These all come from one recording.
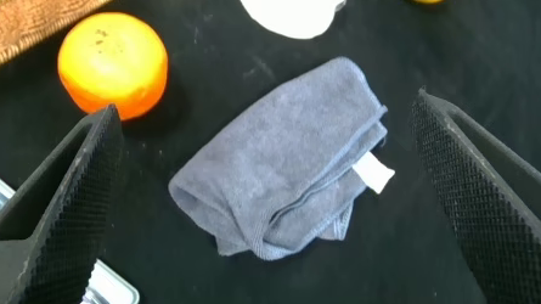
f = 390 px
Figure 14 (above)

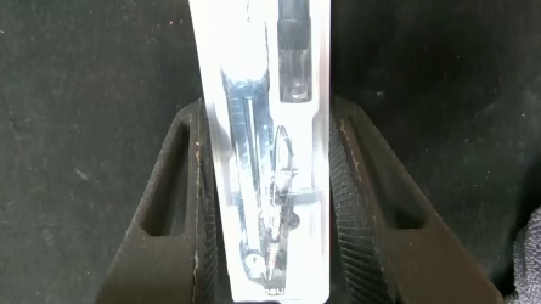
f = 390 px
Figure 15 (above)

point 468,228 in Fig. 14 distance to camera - 9.9 cm.
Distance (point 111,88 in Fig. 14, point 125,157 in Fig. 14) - 6.3 cm.
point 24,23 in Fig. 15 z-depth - 10.1 cm.
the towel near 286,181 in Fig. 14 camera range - 29.4 cm.
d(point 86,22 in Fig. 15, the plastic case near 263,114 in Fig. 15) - 5.5 cm.
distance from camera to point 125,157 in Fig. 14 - 27.7 cm.
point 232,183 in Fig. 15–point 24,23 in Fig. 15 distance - 7.4 cm.
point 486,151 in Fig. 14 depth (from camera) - 9.9 cm.
